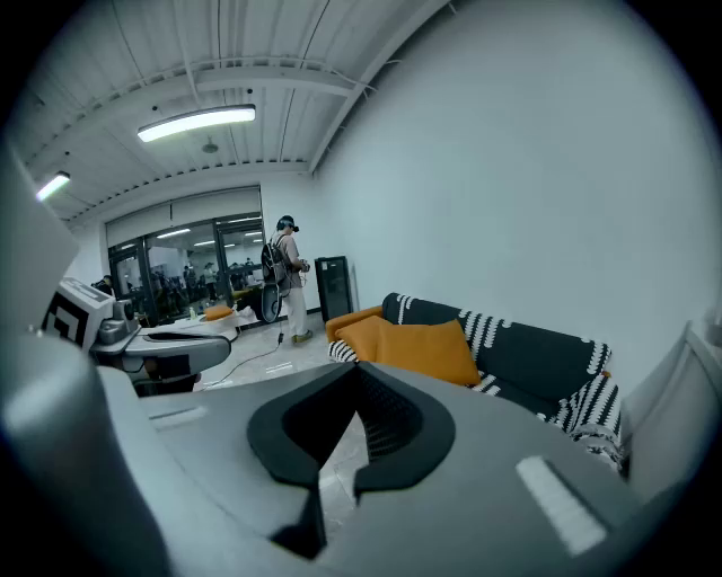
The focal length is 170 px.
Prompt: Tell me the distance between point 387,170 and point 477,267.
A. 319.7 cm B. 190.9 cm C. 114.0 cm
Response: C

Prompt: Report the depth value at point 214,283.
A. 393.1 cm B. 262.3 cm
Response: B

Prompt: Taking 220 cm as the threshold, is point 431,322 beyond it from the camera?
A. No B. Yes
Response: A

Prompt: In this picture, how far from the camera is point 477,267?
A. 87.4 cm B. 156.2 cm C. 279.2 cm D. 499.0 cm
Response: A

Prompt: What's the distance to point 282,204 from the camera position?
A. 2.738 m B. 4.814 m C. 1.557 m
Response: A

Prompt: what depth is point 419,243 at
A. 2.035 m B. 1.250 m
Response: B

